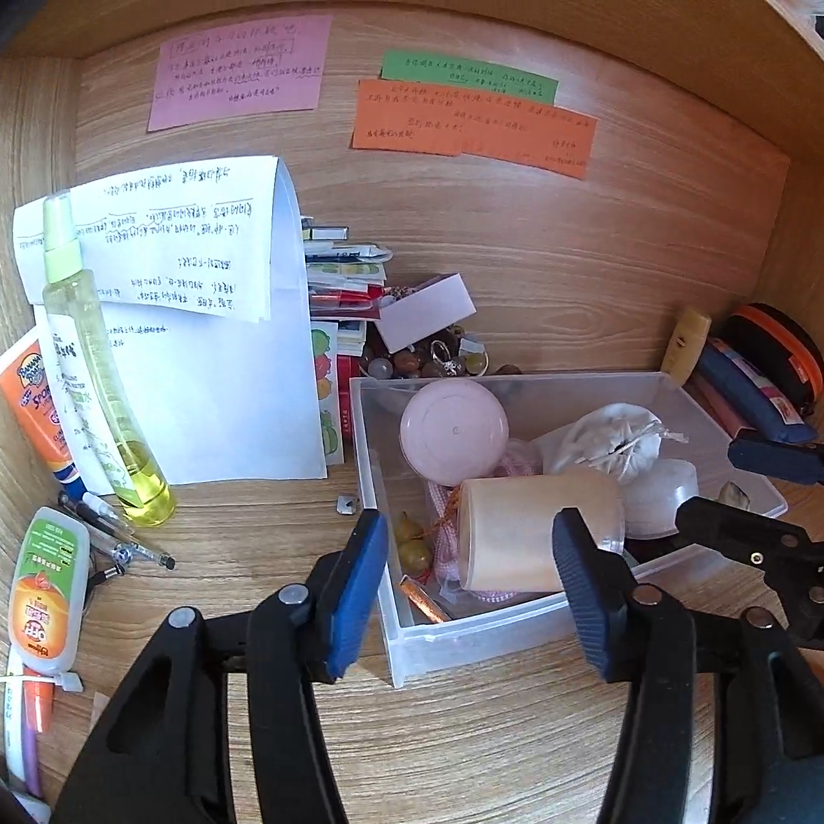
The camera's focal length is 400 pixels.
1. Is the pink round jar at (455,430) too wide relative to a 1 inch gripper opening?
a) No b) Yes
b)
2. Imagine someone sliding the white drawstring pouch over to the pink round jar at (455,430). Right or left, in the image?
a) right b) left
b)
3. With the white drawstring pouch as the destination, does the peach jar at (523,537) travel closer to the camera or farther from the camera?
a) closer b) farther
b)
